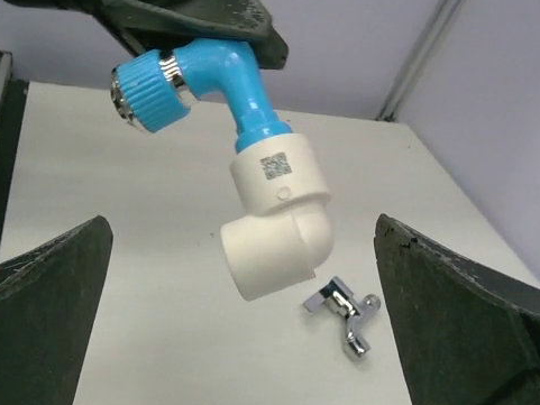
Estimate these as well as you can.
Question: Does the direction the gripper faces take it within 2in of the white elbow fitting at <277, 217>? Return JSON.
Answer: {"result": true}

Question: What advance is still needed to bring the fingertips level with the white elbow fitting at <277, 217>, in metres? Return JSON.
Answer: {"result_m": 0.018}

